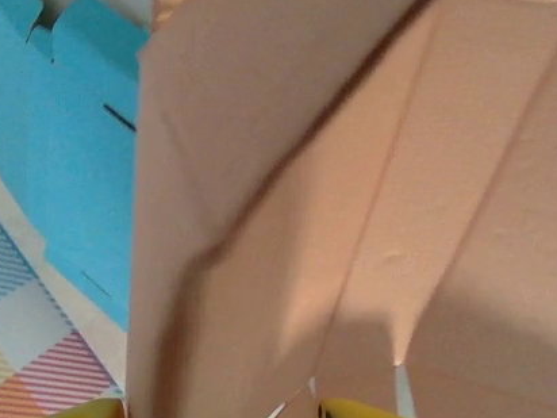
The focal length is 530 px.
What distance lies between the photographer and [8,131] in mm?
426

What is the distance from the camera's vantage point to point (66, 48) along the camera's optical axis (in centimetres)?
30.6

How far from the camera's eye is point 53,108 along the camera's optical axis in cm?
35.1

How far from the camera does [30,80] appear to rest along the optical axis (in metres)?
0.353

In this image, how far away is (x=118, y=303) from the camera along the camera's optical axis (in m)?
0.445

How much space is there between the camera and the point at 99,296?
45.9cm

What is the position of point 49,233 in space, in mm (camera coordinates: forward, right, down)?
(448, -202, 21)

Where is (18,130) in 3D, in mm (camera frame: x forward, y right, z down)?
(409, -210, -64)

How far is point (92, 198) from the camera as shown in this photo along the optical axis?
0.381 m

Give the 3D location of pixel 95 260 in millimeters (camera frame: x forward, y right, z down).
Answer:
(428, -153, 43)

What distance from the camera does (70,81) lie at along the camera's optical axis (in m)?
0.323

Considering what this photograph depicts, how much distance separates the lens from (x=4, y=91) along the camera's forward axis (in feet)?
1.307
